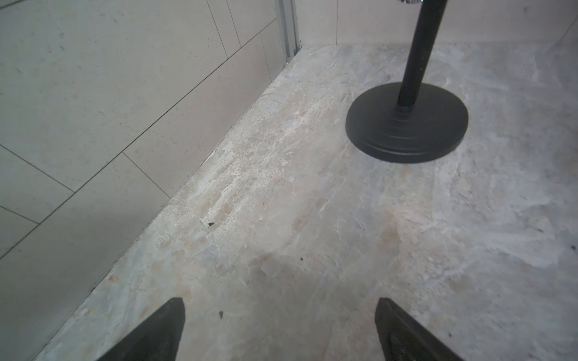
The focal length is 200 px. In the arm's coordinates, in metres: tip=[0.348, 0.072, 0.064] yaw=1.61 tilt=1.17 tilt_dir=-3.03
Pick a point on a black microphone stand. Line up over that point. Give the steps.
Black microphone stand: pixel (406, 124)
Where the gripper would land: (295, 323)
Gap right in the image ≈ 0.124 m
Gap up in the image ≈ 0.153 m
Image right, in the arm's axes = (cos(yaw), sin(yaw)) = (cos(1.61), sin(1.61)) = (-0.039, 0.999)
Image up, in the arm's axes = (-sin(yaw), cos(yaw)) = (-0.999, -0.039)
Move = gap right × image right + gap up × image up = 0.124 × (-0.039, 0.999) + 0.153 × (-0.999, -0.039) = (-0.158, 0.118) m
Goal = tip + move = (0.348, 0.072) + (-0.158, 0.118) = (0.190, 0.190) m
Distance to move = √((-0.158)² + 0.118²) = 0.197 m
Already lined up (within 0.02 m)? 0.197 ≥ 0.02, so no
